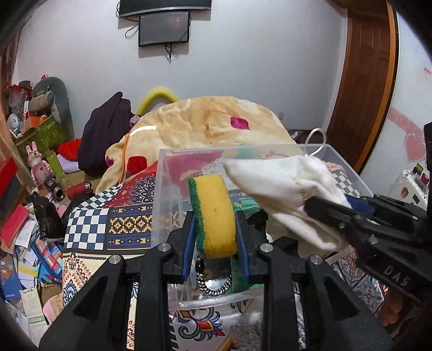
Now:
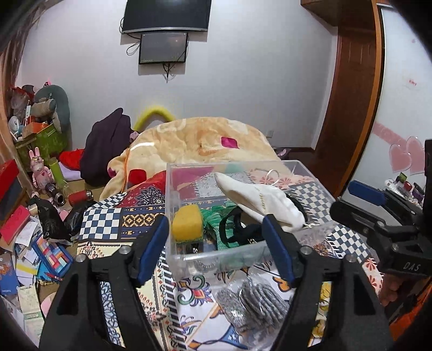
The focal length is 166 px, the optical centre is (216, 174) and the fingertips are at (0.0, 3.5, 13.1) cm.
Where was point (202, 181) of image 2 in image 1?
[210, 169]
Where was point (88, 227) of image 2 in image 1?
[73, 234]
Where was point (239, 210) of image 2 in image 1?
[263, 215]
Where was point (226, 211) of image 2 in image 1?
[245, 215]
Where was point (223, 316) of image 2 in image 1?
out of view
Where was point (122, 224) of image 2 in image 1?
[109, 230]
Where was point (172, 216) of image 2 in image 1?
[162, 221]
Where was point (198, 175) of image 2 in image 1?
[205, 161]
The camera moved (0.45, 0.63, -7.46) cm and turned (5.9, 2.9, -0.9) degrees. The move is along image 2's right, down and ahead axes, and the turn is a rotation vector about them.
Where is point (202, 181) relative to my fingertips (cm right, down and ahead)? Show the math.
Same point in image 1: (210, 169)
Lens distortion: small
Corrected for the turn = (210, 169) rotated by (-5.9, -2.9, 0.9) degrees = (201, 186)
Disparity in y = 186 - 181 = 5 px, too small to triangulate
Estimated depth ≈ 28.9 cm
Right of the camera = (x - centre x) · depth / focal length = (202 - 216) · 28.9 / 166 = -2.4 cm
Down from the camera = (y - centre y) · depth / focal length = (181 - 174) · 28.9 / 166 = 1.2 cm
Offset = (right, down, depth) - fingertips = (-2.4, 1.2, 28.9) - (0.0, 3.5, 13.1) = (-2.4, -2.3, 15.8) cm
Between the fingers? no
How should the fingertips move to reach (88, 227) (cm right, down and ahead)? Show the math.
Same point in image 1: (73, 234)
Lens distortion: too large to triangulate
Estimated depth ≈ 21.7 cm
Right of the camera ≈ -22.4 cm
Down from the camera ≈ 9.4 cm
Offset = (right, down, depth) - fingertips = (-22.4, 9.4, 21.7) - (0.0, 3.5, 13.1) = (-22.4, 5.9, 8.6) cm
Between the fingers? no
